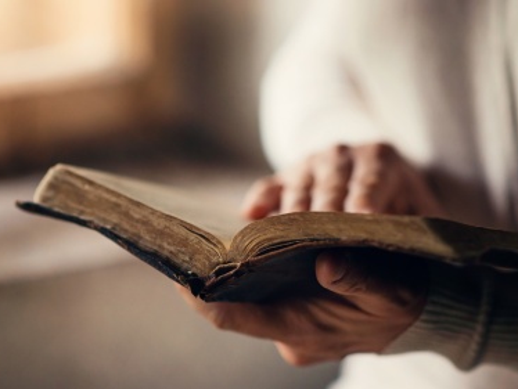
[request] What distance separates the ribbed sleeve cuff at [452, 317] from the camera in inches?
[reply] 33.9
